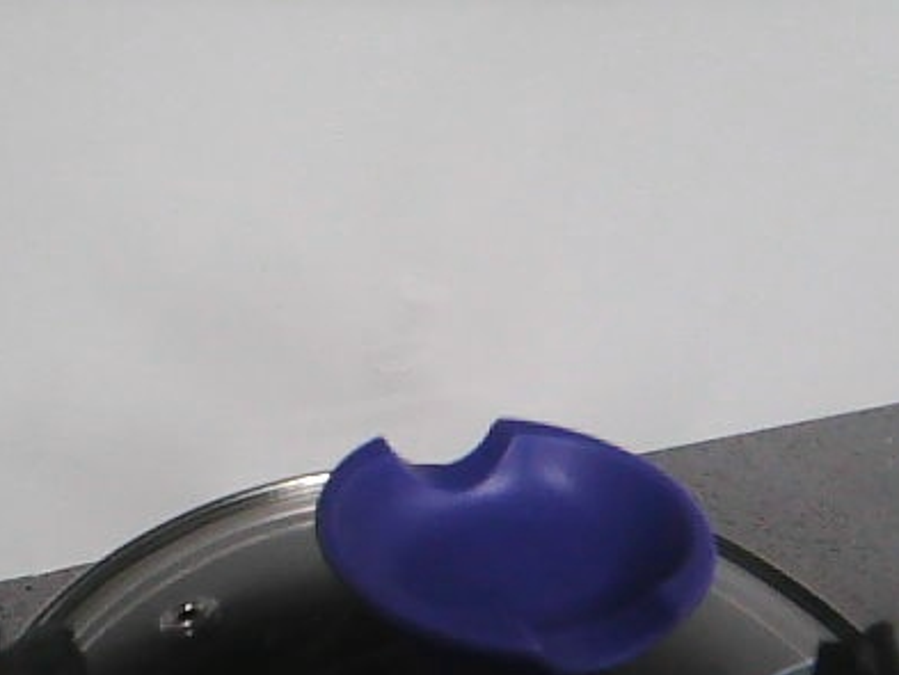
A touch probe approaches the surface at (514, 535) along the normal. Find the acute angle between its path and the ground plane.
75 degrees
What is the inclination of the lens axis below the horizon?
29 degrees
